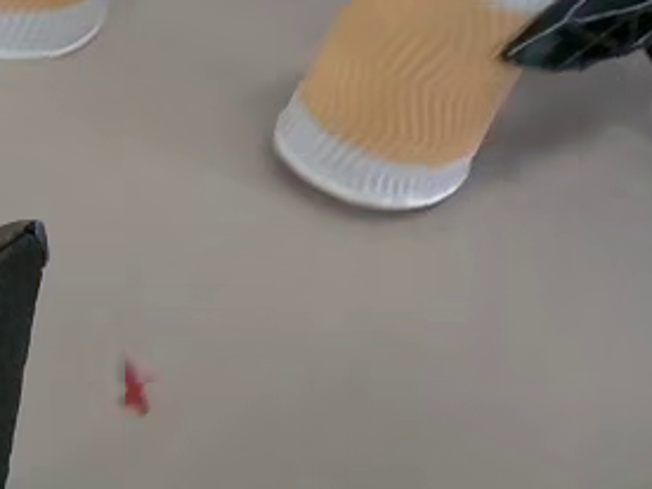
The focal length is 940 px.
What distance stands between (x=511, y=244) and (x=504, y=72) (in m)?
0.069

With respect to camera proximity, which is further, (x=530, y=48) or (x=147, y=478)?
(x=530, y=48)

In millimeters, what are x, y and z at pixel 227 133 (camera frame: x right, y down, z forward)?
(-35, -40, 333)

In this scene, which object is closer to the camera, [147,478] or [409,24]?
[147,478]

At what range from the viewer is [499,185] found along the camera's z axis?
0.366 meters

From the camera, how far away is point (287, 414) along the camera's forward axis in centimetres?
26.2

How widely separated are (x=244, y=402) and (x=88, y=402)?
0.140ft

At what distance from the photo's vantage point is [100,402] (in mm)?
244

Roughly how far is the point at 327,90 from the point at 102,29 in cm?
9.5

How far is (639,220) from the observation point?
38.1 centimetres

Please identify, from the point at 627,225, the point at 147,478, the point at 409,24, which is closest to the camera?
the point at 147,478

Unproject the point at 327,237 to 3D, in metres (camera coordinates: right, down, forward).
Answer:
(0.000, -0.003, 0.316)

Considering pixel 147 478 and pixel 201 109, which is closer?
pixel 147 478

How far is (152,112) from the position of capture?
32.8 cm

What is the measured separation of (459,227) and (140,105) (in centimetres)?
12.2

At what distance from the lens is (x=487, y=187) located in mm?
362

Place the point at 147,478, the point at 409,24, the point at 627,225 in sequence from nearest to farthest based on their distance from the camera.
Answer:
the point at 147,478 < the point at 409,24 < the point at 627,225

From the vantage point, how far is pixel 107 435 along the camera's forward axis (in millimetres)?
238

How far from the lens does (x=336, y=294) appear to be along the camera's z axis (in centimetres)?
29.9

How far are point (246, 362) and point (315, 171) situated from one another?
0.082 meters

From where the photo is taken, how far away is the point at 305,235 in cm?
31.2

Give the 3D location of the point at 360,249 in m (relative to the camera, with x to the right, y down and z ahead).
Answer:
(0.011, 0.001, 0.316)

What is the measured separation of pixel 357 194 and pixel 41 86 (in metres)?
0.116
